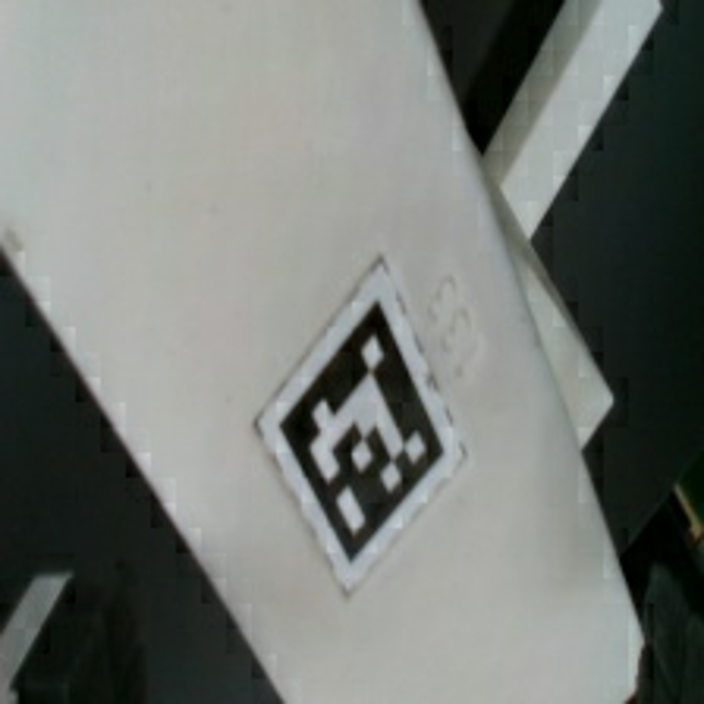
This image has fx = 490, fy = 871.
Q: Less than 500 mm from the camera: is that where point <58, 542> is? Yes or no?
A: Yes
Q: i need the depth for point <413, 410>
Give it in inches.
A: 3.2 in from the camera.
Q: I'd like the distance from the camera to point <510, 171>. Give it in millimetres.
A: Maybe 217 mm.
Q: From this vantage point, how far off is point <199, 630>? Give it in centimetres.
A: I'd estimate 31.4 cm.
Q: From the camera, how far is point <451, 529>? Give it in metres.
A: Close to 0.088 m.
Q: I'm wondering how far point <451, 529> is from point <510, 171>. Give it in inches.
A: Close to 6.0 in.
